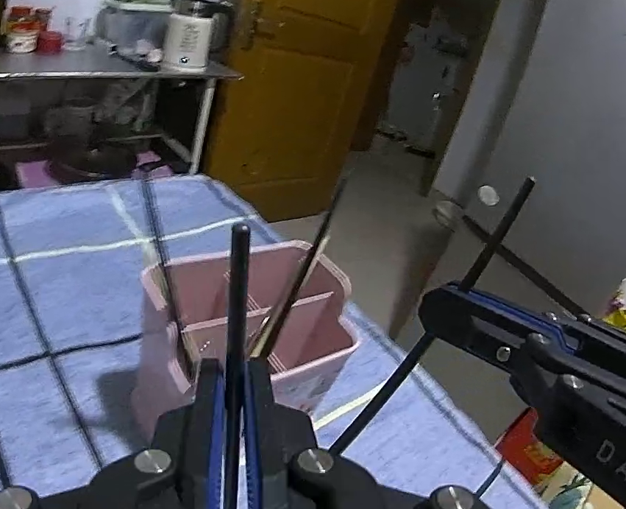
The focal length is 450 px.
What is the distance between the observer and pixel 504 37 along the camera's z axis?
2527 millimetres

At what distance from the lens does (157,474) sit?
7.2 cm

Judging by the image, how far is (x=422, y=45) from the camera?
3580 millimetres

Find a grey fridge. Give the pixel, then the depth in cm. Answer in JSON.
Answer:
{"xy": [597, 102], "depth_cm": 89.4}

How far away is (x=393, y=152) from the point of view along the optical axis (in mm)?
3888

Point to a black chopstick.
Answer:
[235,293]

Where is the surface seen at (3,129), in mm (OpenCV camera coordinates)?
(-1023, -432, 1221)

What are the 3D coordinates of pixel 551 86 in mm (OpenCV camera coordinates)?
(614, -407, 967)

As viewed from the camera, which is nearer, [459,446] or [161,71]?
[459,446]

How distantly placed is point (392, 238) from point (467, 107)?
1.199m

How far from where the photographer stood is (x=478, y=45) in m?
2.682

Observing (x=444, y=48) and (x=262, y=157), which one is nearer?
(x=262, y=157)

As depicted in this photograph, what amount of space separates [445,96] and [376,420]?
13.658 ft

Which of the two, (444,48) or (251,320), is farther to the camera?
(444,48)

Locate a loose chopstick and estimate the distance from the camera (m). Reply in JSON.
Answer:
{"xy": [1, 467], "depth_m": 0.247}

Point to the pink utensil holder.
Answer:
(310, 359)

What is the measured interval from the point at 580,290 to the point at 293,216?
4.864 ft

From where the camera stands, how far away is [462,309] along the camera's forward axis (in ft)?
0.513

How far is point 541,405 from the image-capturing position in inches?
4.29

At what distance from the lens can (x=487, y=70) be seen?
8.812 ft

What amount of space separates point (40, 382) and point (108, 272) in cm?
17.2
